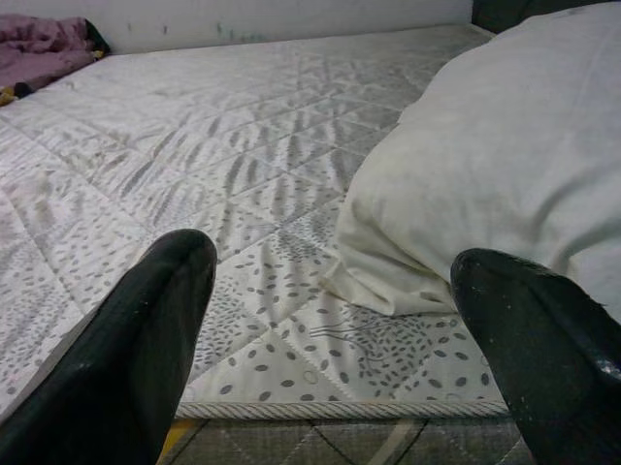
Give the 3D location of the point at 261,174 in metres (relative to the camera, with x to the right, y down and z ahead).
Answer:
(-0.067, -0.078, 0.528)

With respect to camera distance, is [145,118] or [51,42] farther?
[51,42]

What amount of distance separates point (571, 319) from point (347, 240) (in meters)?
0.278

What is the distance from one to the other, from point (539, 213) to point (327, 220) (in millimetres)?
226

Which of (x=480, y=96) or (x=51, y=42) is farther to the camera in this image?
(x=51, y=42)

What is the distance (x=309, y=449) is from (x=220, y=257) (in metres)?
0.199

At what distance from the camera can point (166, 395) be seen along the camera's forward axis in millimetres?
75

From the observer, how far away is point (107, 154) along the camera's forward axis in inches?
25.08

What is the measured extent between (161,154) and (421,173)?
461mm

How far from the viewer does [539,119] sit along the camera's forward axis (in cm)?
27.1

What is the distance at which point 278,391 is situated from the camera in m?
0.265

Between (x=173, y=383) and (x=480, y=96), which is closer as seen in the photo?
(x=173, y=383)

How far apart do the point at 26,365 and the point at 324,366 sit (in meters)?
0.227

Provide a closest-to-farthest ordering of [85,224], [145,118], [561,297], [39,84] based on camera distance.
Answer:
1. [561,297]
2. [85,224]
3. [145,118]
4. [39,84]

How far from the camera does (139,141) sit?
26.35 inches

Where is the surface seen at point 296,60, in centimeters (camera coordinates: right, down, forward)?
(-4.2, -47.5, 108.0)

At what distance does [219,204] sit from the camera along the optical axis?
0.470 metres

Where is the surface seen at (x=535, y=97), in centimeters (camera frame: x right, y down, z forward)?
(16.6, -10.1, 29.1)

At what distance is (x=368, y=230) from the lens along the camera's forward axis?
32.1cm

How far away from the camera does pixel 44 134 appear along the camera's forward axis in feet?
2.458

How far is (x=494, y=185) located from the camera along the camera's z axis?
10.10 inches

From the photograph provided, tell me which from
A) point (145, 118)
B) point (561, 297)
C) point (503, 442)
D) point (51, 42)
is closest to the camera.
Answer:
point (561, 297)

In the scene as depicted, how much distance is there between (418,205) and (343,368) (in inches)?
5.04
